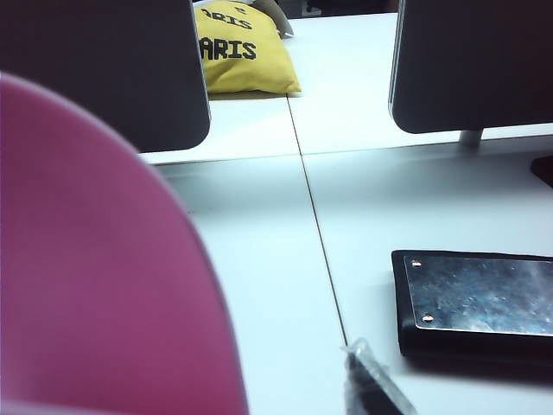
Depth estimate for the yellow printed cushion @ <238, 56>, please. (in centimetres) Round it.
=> About 60 centimeters from the camera.
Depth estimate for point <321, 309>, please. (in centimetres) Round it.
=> About 28 centimeters from the camera.
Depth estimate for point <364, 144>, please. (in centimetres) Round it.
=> About 48 centimeters from the camera.
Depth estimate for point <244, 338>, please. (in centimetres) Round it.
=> About 26 centimeters from the camera.
